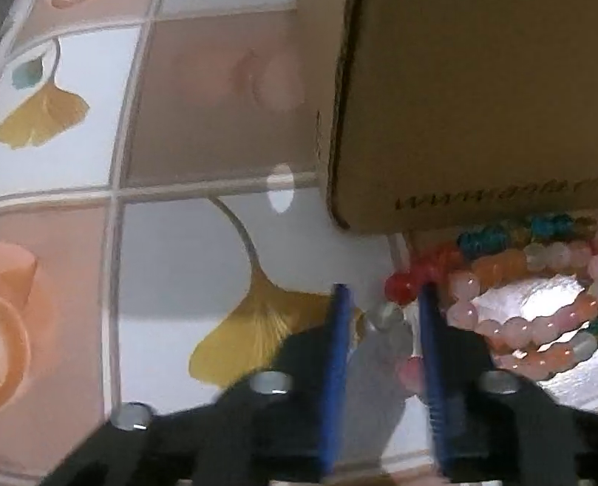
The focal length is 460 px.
Q: farther from camera: the spot at pixel [466, 104] than the spot at pixel [128, 170]? Write 1 for yes and 0 for no.
A: 0
Q: what depth is the spot at pixel [37, 278] at
I need it in centimetres.
A: 13 centimetres.
Q: Find the distance between the spot at pixel [566, 387] and the camera. I need it in centimetres.
A: 11 centimetres.
Q: Tell me whether the spot at pixel [43, 233] is closer to the camera than the spot at pixel [377, 89]. Write 1 for yes and 0 for no.
A: 0
Q: Length of the straight line joining the spot at pixel [566, 387] and the spot at pixel [19, 153] (centimetres)?
A: 20 centimetres.
